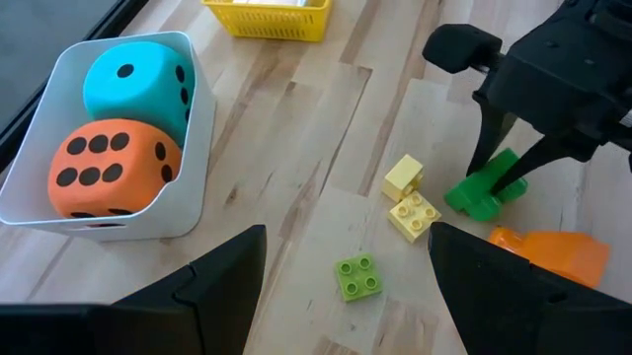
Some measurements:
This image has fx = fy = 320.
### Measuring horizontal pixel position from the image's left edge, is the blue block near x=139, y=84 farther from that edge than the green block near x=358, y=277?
no

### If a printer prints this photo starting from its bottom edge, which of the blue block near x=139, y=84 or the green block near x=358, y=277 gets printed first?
the green block

